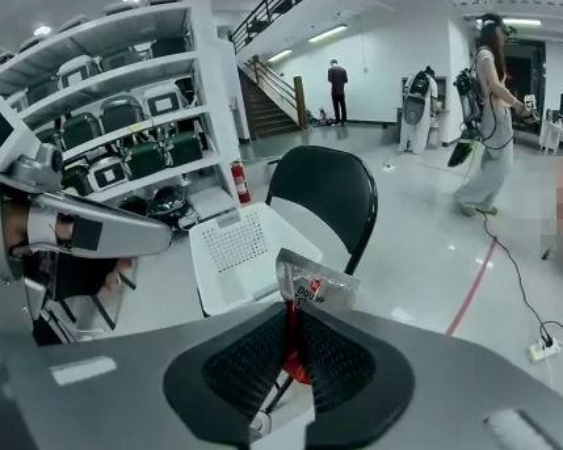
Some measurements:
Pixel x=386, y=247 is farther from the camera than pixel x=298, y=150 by 2.1 feet.
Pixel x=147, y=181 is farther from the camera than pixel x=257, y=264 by 2.2 feet.
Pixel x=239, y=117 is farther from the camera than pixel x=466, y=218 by 7.9 feet.
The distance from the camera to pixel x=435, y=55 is 7.0 feet.
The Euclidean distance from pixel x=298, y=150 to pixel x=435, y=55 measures 13.2 feet.
